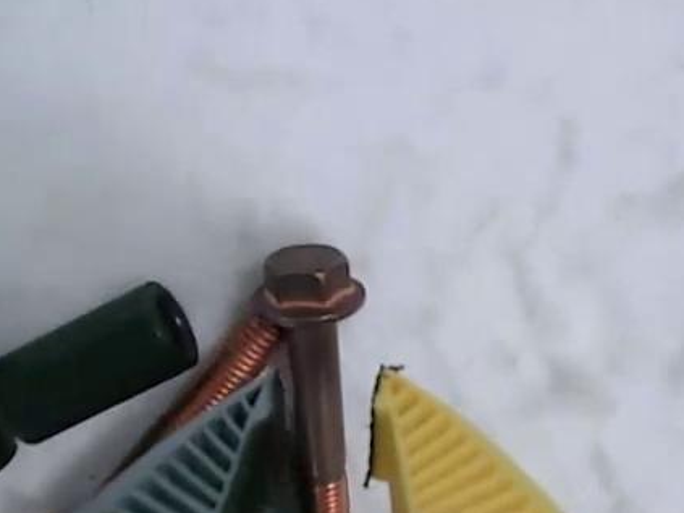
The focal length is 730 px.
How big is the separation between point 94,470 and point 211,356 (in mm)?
37

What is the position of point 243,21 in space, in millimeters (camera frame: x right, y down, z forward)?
(-17, -41, 128)

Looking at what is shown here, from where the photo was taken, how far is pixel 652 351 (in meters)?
0.147

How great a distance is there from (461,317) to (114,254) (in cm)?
6.9

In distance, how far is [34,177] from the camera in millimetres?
135

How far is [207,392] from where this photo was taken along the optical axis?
14.2 centimetres

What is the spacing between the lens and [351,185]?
0.136m

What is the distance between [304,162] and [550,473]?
83 mm

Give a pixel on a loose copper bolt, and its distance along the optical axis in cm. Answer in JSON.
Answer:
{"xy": [320, 437], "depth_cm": 13.9}

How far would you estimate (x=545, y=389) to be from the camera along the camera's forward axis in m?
0.148

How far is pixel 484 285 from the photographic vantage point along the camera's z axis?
0.142 meters

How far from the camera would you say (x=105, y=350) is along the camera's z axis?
128 millimetres

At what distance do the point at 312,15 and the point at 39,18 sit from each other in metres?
0.047

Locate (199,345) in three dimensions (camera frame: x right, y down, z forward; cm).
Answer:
(-2.9, 1.8, 14.6)

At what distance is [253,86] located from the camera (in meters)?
0.131
